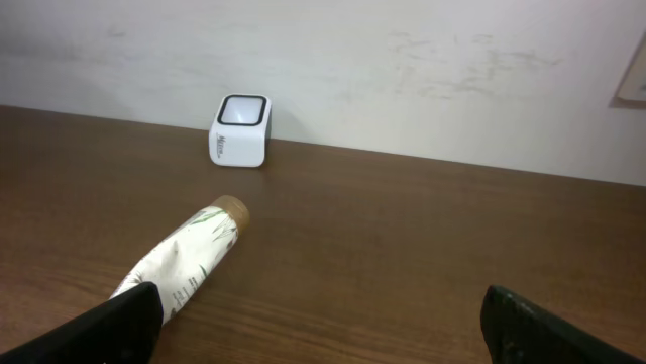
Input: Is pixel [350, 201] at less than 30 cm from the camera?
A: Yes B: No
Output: B: No
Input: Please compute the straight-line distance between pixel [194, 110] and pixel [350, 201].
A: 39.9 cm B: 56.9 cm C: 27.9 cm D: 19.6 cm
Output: A: 39.9 cm
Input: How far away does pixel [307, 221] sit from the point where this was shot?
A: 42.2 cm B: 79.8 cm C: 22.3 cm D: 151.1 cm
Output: A: 42.2 cm
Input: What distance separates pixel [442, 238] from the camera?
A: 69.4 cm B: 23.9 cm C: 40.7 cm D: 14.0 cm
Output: C: 40.7 cm
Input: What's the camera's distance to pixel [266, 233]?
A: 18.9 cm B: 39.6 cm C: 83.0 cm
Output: B: 39.6 cm
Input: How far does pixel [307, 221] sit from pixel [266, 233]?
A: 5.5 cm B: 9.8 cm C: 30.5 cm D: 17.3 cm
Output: A: 5.5 cm
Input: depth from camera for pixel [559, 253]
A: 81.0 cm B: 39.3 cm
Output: B: 39.3 cm
